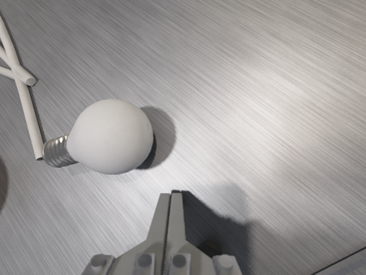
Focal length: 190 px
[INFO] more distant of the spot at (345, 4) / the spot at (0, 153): The spot at (0, 153).
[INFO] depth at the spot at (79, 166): 4.9 inches.
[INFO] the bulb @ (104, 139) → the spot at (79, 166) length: 2.4 inches.
